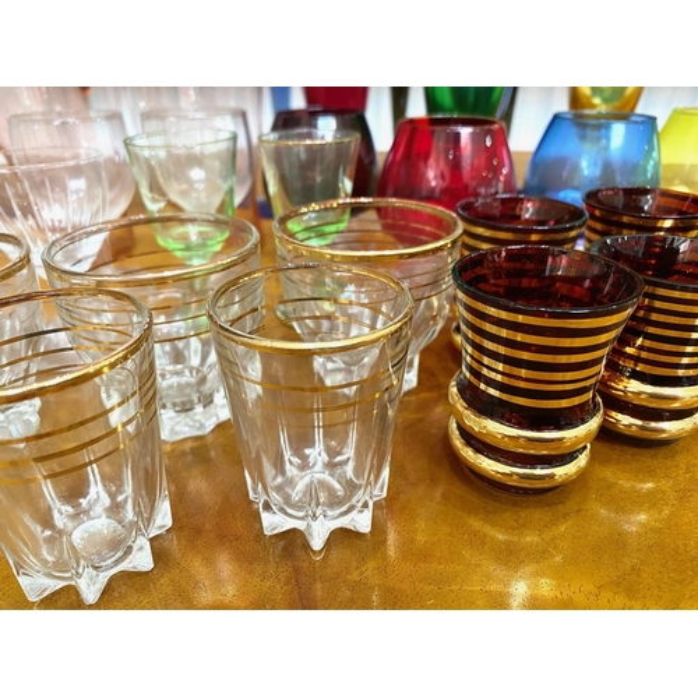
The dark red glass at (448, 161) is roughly sixty-eight millimetres across.
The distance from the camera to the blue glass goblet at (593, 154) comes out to five hundred six millimetres.
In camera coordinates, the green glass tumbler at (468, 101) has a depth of six hundred nine millimetres.
